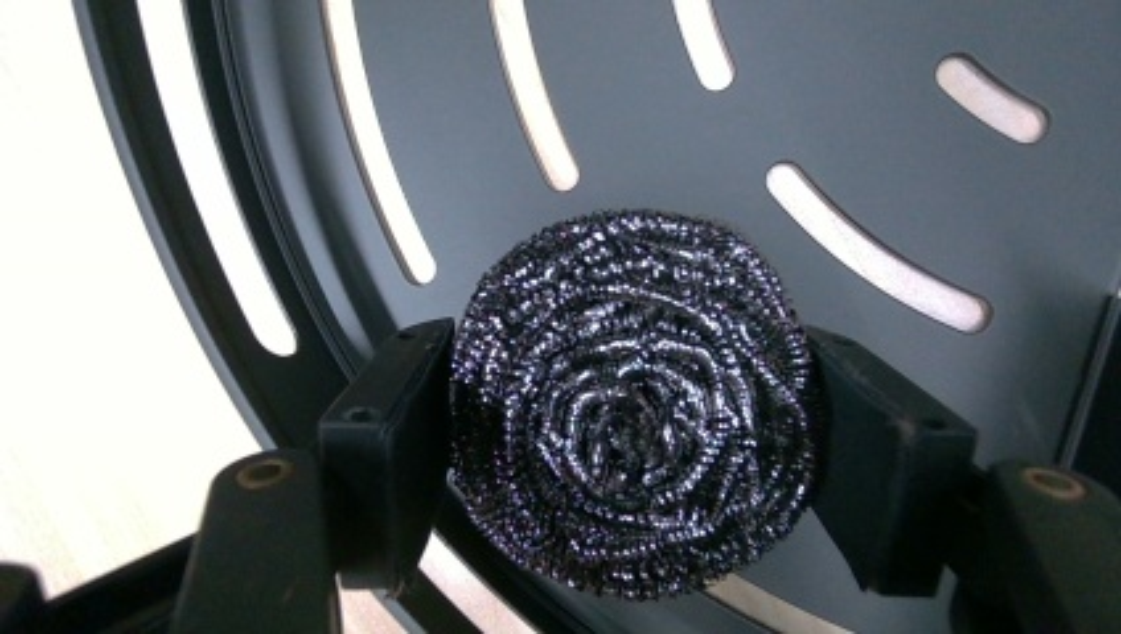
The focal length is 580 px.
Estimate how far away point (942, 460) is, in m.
0.063
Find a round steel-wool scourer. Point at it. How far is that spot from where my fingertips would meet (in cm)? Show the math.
Where the fingertips would meet: pixel (604, 361), depth ≈ 11.2 cm
Round steel-wool scourer: pixel (635, 384), depth ≈ 6.3 cm
Ahead = object depth − fingertip depth = 6.3 − 11.2 = -4.9 cm
Right of the fingertips ≈ 0.0 cm
Down from the fingertips ≈ -0.1 cm
Distance = √(ahead² + right² + down²) = √((-4.9)² + 0.0² + (-0.1)²) = 4.9 cm
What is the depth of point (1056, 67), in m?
0.115
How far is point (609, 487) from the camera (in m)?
0.064
